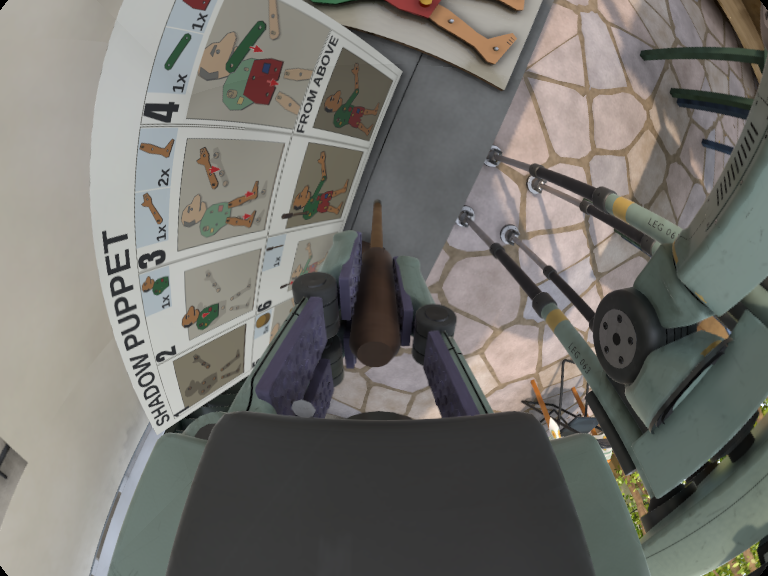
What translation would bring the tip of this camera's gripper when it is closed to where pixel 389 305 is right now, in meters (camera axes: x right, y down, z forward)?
(0.005, 0.006, -0.025)

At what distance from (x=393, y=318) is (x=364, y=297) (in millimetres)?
16

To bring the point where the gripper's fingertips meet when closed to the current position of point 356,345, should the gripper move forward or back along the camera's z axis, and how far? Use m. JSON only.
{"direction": "back", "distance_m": 0.039}

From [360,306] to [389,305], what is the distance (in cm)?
1.1

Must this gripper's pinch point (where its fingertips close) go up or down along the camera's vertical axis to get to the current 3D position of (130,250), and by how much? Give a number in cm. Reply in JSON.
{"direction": "up", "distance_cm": 2.5}

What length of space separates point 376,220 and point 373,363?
145 millimetres

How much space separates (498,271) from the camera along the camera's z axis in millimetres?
1356

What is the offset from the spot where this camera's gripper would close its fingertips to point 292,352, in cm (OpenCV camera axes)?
(-1.9, 1.5, -6.8)

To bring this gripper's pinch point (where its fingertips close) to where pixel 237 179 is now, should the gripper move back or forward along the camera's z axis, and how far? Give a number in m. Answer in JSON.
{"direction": "forward", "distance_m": 0.058}

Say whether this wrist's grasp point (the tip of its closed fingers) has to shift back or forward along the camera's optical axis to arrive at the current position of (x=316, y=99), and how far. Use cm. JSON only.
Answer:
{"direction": "forward", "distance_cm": 7.4}

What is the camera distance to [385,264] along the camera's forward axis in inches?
5.43

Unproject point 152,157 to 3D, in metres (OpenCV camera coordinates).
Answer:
(-0.140, -0.079, 0.119)

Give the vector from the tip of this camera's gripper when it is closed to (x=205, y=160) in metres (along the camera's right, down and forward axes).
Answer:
(-0.119, -0.088, 0.023)

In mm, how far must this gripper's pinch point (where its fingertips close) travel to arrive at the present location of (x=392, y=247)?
276

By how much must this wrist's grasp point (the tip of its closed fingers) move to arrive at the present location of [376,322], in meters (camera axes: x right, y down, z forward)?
(0.001, 0.011, -0.038)

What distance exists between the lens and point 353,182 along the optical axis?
0.337 metres

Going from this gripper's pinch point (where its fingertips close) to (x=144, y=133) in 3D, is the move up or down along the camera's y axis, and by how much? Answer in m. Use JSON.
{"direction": "up", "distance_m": 0.089}

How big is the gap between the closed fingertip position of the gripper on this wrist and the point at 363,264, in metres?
0.016

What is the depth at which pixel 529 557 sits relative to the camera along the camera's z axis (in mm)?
11

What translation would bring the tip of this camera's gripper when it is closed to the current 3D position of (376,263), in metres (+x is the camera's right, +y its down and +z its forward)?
(0.000, -0.012, 0.003)
